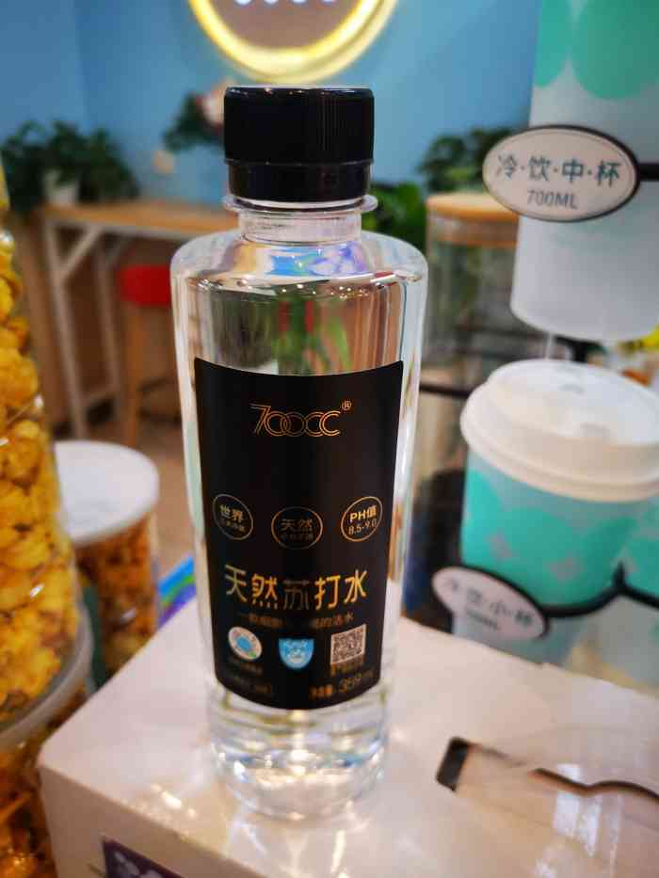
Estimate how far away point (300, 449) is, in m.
0.151
